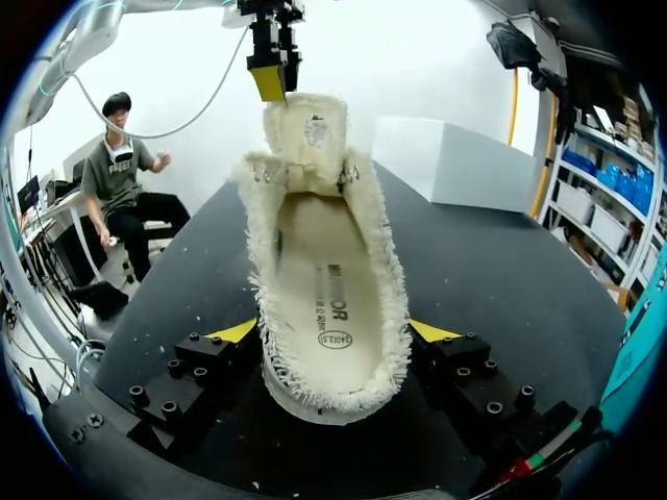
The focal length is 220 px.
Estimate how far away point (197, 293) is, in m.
0.151
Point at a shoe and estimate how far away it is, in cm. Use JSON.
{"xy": [309, 365], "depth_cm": 8.8}
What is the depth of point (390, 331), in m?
0.092
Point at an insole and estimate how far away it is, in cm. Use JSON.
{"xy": [348, 361], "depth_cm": 9.2}
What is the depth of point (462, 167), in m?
0.318
